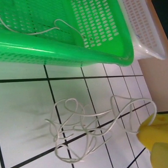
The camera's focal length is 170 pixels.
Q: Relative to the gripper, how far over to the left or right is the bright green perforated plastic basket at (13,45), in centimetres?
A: 3.5 left
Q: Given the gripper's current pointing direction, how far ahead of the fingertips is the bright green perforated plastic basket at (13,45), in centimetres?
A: 4.4
